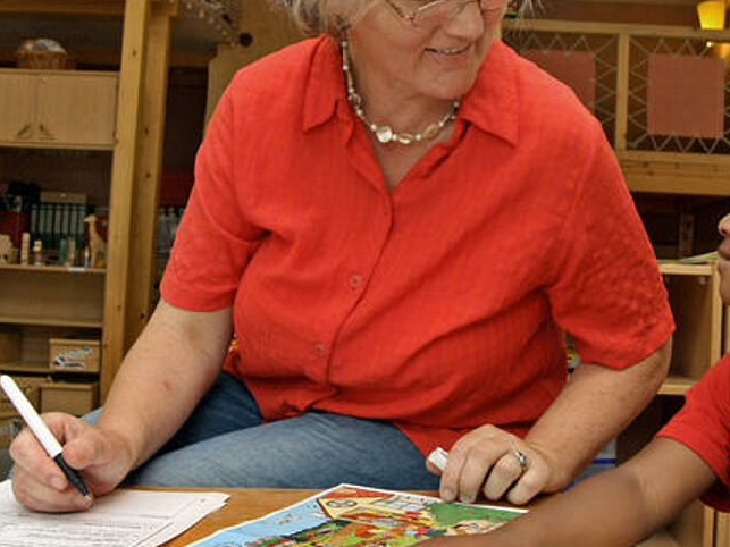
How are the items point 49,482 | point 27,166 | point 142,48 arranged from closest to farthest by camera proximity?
point 49,482
point 142,48
point 27,166

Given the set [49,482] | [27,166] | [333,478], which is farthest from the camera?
[27,166]

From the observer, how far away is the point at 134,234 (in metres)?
4.38

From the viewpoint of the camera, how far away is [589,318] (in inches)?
46.2

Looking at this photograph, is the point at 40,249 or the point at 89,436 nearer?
the point at 89,436

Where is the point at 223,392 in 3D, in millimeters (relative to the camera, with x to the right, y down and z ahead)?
(-187, 157, 1309)

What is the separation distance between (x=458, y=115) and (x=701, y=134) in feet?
11.2

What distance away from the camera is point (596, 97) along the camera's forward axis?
432 cm

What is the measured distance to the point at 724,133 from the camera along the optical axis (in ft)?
14.2

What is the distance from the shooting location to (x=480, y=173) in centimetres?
117

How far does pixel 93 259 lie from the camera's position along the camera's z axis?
4401mm

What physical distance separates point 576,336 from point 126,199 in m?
3.22

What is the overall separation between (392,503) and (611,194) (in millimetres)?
493

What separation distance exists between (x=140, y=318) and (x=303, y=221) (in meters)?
3.35

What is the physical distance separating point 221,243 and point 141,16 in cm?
309

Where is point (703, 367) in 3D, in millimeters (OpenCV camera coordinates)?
(838, 233, 2354)

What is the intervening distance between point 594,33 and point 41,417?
3.77 meters

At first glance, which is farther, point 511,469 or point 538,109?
point 538,109

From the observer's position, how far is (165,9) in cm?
425

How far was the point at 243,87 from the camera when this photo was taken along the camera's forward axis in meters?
1.28

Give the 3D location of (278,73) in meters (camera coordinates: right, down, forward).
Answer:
(-0.11, -0.26, 1.27)

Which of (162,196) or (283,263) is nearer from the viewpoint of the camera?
(283,263)

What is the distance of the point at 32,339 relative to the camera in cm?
480
